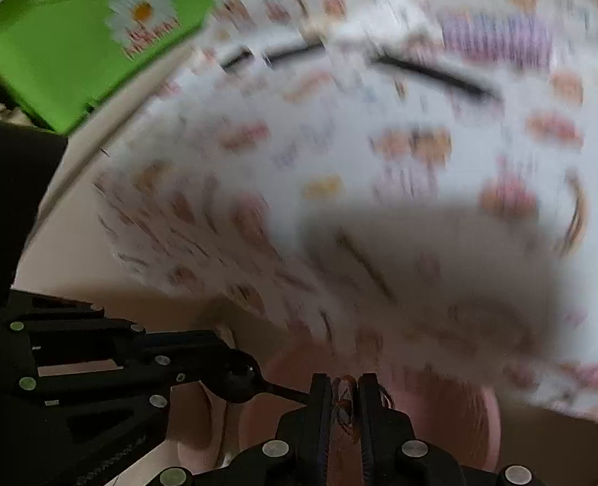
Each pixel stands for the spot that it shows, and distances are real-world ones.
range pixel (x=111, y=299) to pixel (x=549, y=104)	0.572m
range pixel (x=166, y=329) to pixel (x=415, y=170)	0.583m
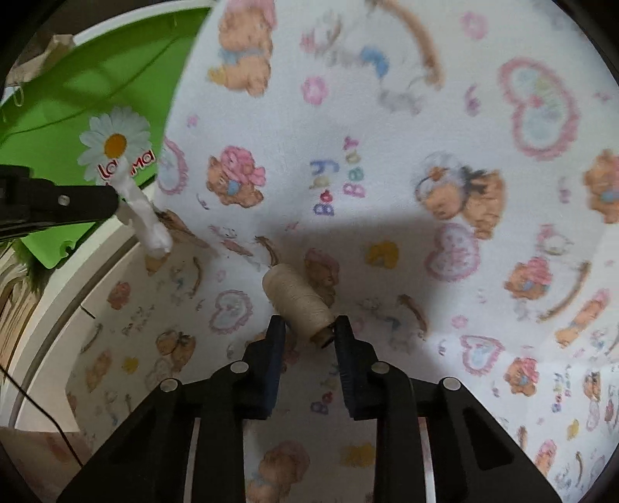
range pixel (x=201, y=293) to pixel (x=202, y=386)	0.116m
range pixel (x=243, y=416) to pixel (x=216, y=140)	0.107m
